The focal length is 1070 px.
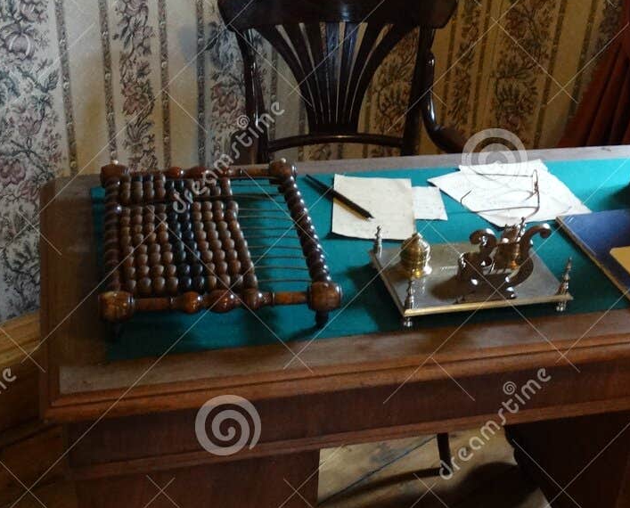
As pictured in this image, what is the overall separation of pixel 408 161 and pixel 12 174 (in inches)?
38.2

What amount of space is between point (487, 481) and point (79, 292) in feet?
4.04

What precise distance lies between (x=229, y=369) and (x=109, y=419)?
6.8 inches

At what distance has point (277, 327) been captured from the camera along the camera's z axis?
157cm

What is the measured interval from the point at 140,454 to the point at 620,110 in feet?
5.74

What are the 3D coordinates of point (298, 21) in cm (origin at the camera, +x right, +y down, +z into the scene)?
(-4, -55, 260)

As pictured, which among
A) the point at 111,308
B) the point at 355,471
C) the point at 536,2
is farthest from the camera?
the point at 536,2

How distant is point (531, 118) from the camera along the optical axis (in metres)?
3.14

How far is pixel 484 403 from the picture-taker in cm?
158

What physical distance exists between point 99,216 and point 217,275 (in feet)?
1.19

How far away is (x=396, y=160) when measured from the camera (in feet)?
6.97

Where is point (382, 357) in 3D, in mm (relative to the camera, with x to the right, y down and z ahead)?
(96, 147, 1508)

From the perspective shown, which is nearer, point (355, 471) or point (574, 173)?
point (574, 173)

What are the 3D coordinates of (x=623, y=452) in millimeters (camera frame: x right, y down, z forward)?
(518, 333, 1768)

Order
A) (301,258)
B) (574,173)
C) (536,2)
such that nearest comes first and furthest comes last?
(301,258) < (574,173) < (536,2)

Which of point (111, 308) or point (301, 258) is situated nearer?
point (111, 308)

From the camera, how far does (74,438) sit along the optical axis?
1.44 m

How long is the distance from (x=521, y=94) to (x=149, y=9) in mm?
1152

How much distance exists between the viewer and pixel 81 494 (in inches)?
60.1

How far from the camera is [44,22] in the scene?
7.97ft

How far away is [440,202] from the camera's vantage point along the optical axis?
194cm

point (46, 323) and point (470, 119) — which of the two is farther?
point (470, 119)

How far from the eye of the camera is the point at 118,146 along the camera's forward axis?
8.78 ft
